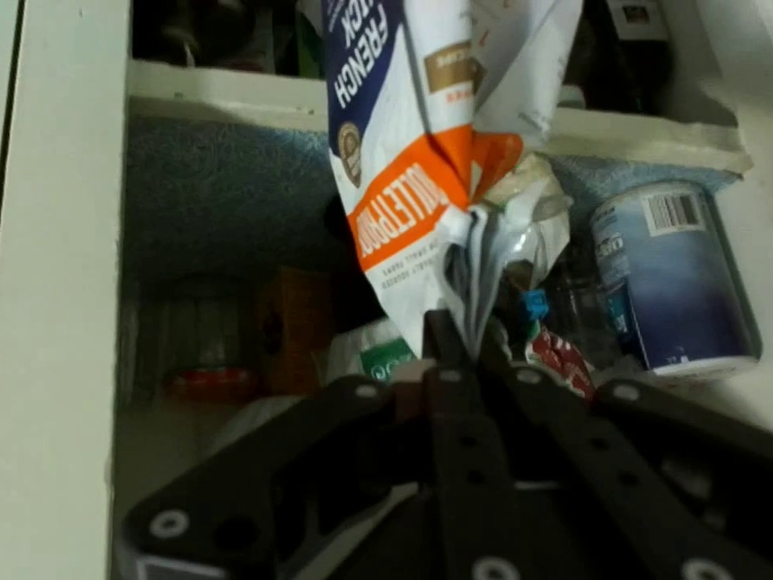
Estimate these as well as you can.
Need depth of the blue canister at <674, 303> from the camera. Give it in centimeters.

41.6 cm.

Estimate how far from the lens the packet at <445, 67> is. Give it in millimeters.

145 mm.

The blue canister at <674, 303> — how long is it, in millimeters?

144 mm.

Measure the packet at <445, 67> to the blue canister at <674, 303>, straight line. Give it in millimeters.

347 mm.

